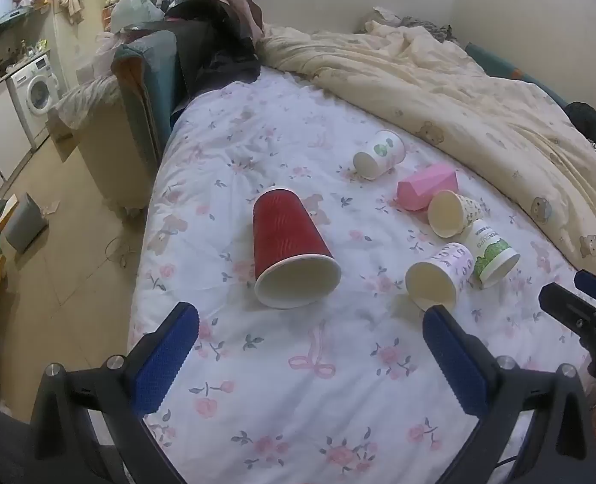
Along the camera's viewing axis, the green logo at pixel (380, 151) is 389 millimetres out.
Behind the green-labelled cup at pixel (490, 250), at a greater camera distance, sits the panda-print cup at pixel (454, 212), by 44 millimetres.
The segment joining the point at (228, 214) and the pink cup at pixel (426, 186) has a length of 288 millimetres.
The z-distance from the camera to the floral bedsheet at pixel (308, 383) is 224 millimetres.
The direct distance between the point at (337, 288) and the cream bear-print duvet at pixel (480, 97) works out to 837 millimetres.
